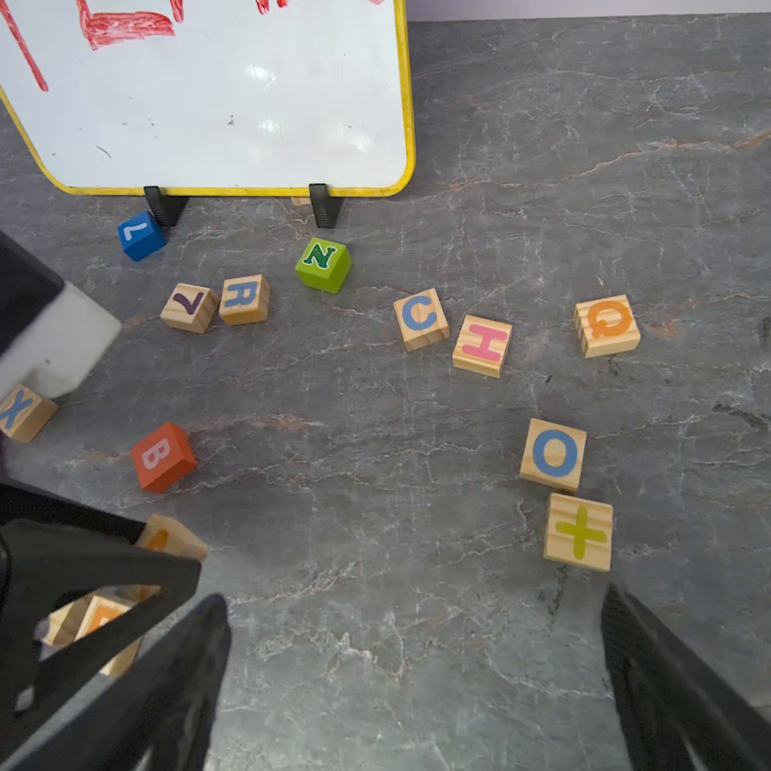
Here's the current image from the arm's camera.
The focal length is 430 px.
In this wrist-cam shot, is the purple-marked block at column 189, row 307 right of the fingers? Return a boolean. False
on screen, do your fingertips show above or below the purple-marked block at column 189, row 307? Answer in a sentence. The fingertips appear below the purple-marked block at column 189, row 307 in the image.
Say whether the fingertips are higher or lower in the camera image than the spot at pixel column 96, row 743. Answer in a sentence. The fingertips are higher in the camera image.
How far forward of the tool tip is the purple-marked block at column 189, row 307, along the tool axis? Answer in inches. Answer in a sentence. The along-axis distance from the fingertips to the purple-marked block at column 189, row 307 works out to 9.4 in.
